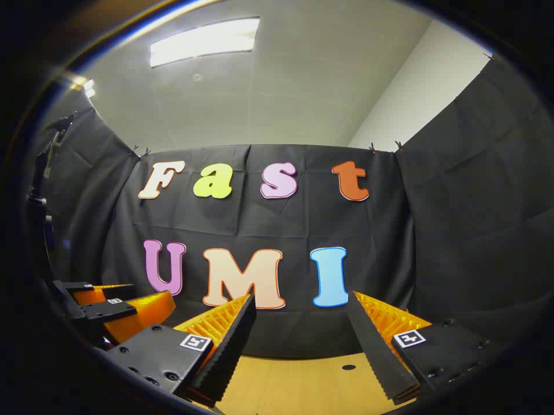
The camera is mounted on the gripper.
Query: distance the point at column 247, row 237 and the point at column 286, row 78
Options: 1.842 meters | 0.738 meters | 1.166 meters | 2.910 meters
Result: 1.842 meters
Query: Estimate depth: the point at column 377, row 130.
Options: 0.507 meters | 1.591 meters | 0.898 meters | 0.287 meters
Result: 1.591 meters
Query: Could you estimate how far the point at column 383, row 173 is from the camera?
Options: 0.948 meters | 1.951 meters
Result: 0.948 meters
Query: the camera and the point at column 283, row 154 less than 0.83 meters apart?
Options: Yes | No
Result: No
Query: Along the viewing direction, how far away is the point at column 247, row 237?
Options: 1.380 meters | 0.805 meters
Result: 0.805 meters
